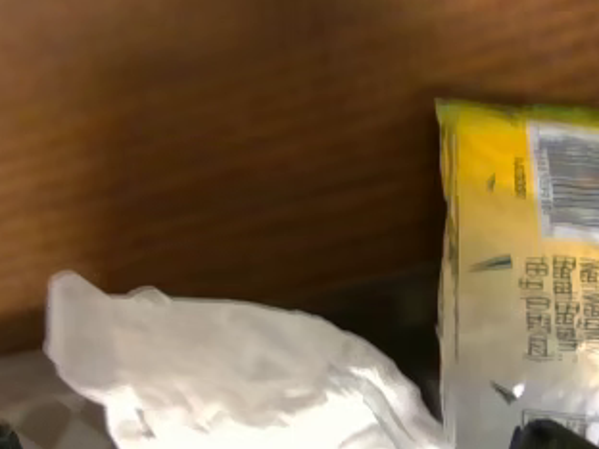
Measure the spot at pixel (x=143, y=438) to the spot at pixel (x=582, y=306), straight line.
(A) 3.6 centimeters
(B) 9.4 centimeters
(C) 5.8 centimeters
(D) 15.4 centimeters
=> B
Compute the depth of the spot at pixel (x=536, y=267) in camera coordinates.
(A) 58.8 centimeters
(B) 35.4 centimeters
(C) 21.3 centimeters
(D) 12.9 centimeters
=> D
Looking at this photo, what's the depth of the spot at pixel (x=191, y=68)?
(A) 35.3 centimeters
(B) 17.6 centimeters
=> B
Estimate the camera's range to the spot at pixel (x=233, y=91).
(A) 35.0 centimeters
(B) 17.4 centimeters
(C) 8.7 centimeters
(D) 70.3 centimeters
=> B
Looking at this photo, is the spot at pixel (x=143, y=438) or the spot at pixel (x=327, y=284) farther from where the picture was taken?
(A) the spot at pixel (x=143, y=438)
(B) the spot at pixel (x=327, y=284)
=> B
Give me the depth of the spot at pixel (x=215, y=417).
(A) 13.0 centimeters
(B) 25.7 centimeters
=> A
